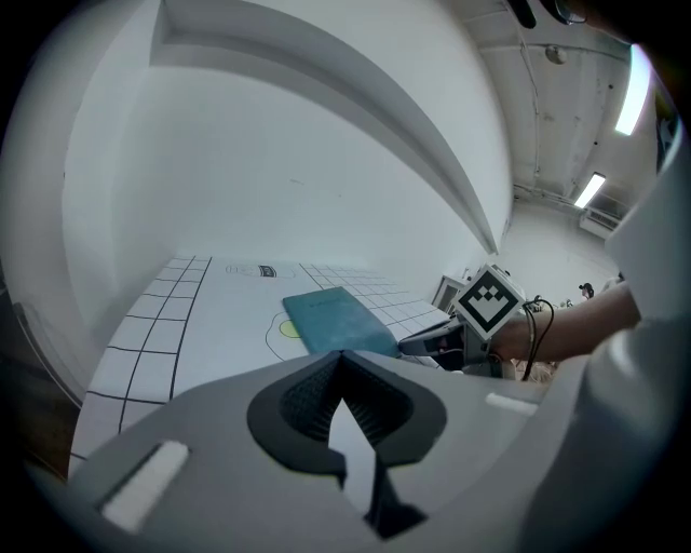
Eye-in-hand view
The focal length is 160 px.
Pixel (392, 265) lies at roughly 37 inches from the camera.
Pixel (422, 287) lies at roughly 52 inches from the camera.
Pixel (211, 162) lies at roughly 13 inches from the camera.
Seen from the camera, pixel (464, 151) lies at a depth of 27 inches.
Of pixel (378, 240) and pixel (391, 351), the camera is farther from pixel (378, 240).
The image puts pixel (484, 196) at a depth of 44 inches.
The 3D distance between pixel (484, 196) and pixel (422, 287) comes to 40 inches.
